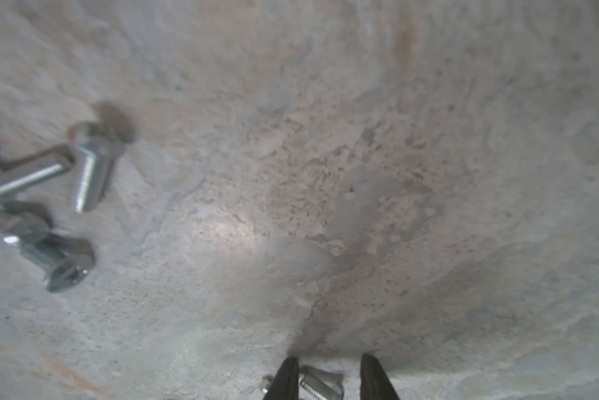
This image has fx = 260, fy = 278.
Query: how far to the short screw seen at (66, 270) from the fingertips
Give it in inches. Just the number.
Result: 3.4
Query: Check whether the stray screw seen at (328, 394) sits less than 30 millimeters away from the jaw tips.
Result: yes
